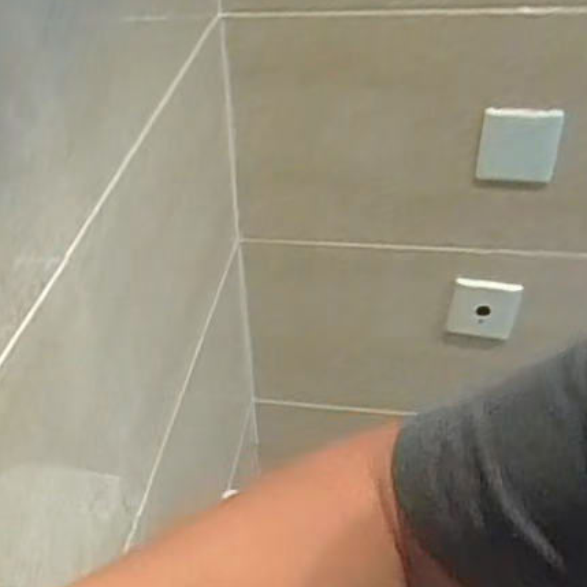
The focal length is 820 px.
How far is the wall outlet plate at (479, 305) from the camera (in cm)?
108.6
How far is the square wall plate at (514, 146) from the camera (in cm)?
93.5
